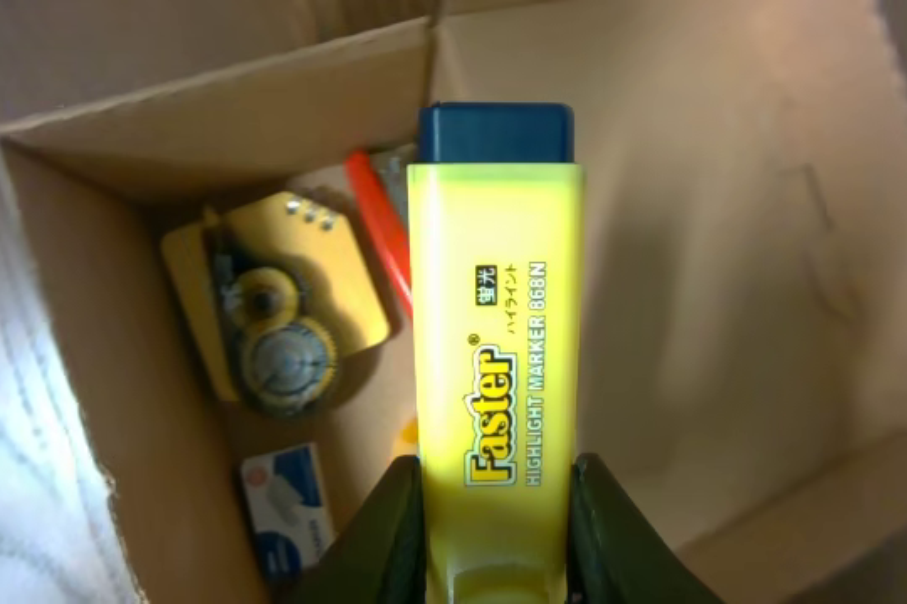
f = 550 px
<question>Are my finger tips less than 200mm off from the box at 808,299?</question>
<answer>Yes</answer>
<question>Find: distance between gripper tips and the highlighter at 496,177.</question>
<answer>Looks like 5.6cm.</answer>
